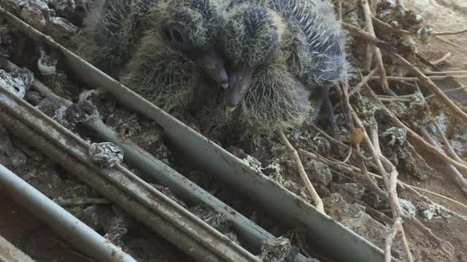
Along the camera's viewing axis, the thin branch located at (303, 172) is 52 cm out.
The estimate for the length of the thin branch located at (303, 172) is 6 cm.
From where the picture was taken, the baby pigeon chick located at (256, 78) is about 54 cm away.
